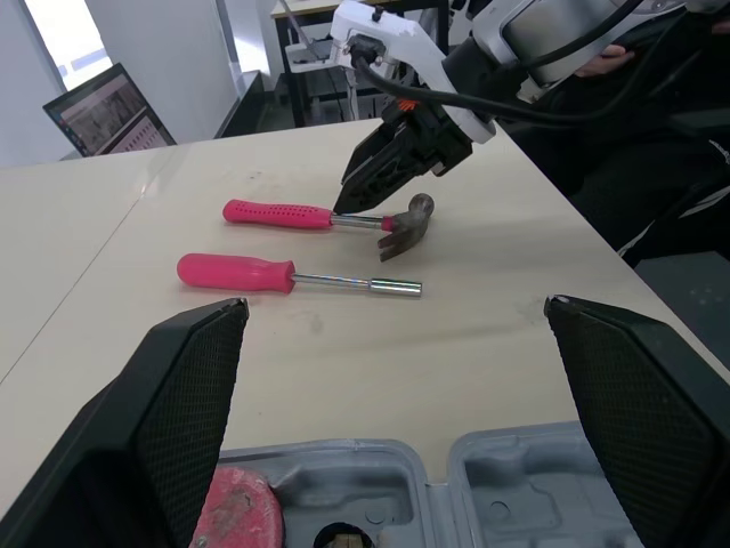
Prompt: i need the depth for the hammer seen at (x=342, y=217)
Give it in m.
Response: 0.364 m

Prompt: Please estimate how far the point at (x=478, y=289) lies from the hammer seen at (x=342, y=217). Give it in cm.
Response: 13.3 cm

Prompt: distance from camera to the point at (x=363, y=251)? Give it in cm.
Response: 33.1 cm

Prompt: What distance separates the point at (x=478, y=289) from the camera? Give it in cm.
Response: 28.2 cm

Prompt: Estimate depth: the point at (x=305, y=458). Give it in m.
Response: 0.186 m

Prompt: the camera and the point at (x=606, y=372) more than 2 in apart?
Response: yes

